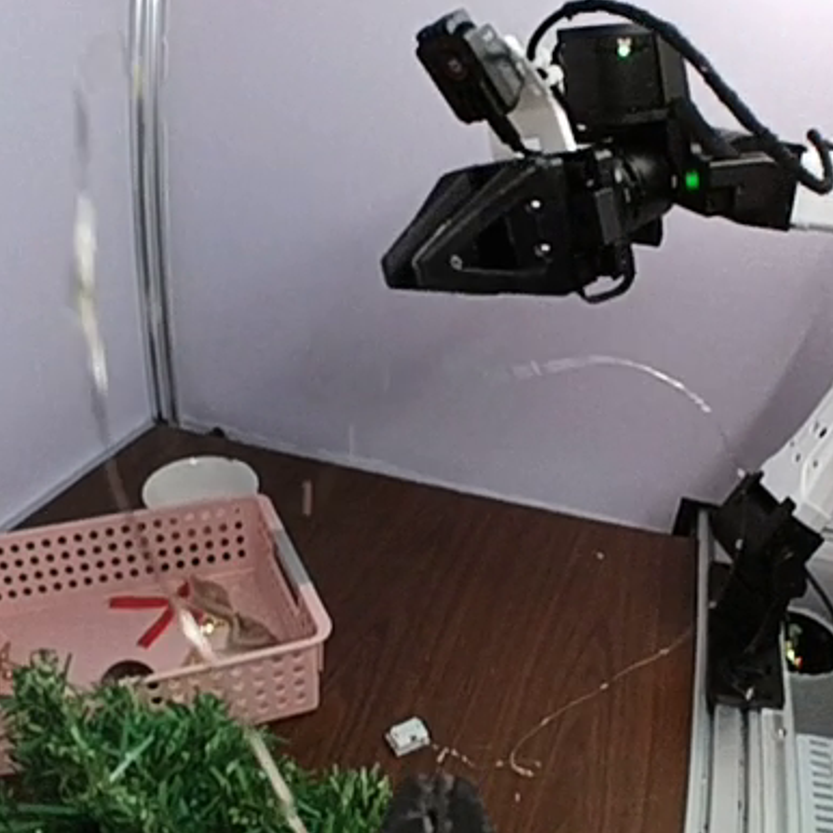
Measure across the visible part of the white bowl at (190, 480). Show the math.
True size ≈ 11.3 cm
Opposite edges: (143, 487), (252, 471)
Size in pixels = √((252 - 143)² + (487 - 471)²) = 110 px
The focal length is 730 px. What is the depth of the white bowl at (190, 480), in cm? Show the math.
Distance = focal length · true size / size in pixels = 730 · 11.3 / 110 = 75.0 cm
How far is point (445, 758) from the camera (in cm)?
49.6
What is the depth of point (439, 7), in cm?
67.9
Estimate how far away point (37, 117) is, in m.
0.664
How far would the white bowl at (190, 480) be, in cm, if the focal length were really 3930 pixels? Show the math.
Distance = focal length · true size / size in pixels = 3930 · 11.3 / 110 = 403.7 cm
